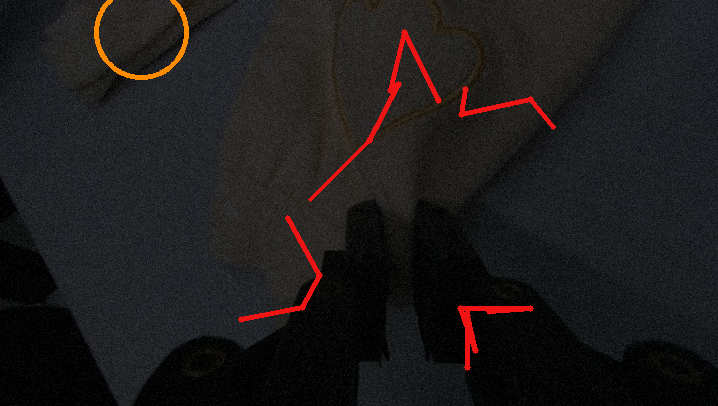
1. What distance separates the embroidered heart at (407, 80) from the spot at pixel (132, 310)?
They're about 167 mm apart.
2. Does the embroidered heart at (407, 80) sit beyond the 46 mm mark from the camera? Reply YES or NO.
YES
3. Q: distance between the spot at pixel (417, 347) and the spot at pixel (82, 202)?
They're about 209 mm apart.
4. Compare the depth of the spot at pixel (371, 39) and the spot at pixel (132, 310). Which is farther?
The spot at pixel (132, 310), it's more distant.
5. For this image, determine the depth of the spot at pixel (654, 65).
Roughly 118 mm.
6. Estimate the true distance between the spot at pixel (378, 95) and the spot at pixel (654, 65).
Just about 91 mm.
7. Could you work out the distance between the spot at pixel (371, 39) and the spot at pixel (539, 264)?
Around 91 mm.
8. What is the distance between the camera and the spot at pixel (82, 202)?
214 mm.
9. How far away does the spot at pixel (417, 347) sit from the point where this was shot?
125 mm from the camera.
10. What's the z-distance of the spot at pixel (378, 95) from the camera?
It's about 110 mm away.
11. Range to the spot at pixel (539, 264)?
Around 114 mm.
